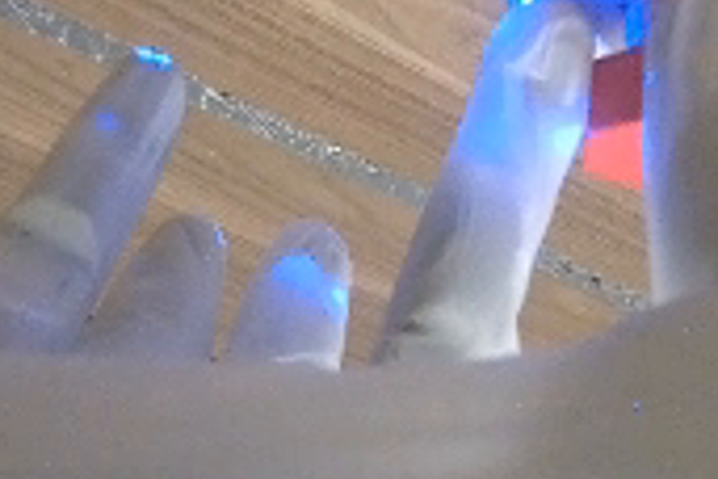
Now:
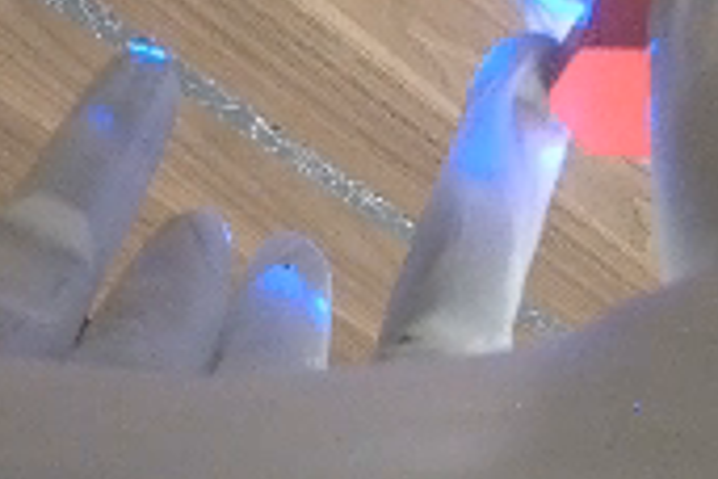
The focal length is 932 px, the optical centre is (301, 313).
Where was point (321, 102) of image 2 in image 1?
[269, 64]
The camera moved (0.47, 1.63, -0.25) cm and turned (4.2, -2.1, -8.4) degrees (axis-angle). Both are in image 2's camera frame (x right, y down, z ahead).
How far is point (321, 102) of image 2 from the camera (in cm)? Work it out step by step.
Same point in image 1: (269, 64)
Lens distortion: small, but non-square pixels can throw off triangulation
Depth by eye ≈ 40.6 cm
